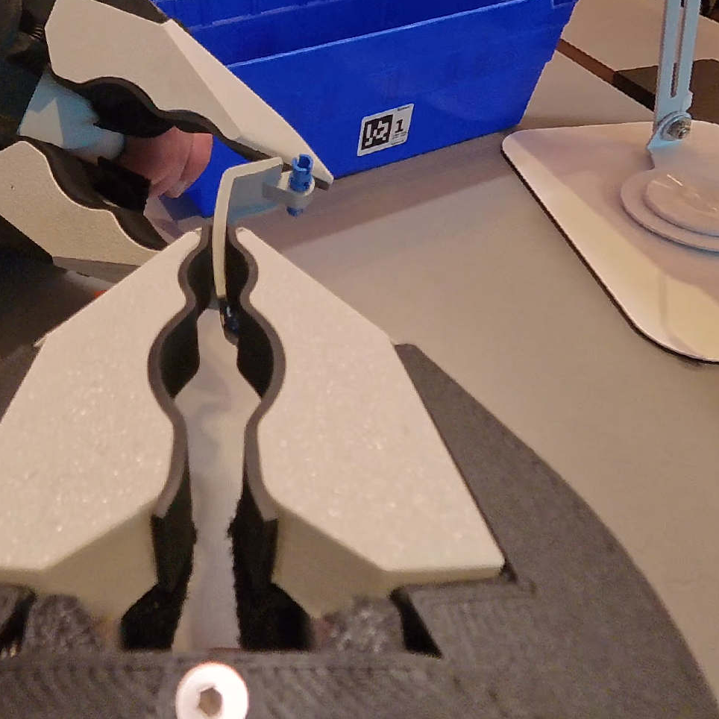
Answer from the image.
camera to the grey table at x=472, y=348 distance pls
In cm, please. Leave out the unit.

32.6

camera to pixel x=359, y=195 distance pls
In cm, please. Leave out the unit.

40.7

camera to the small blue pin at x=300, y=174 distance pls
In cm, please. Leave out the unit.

14.8

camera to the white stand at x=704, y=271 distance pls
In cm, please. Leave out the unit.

38.1

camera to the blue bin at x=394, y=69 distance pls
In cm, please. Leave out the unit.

36.7

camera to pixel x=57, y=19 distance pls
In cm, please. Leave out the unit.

15.6

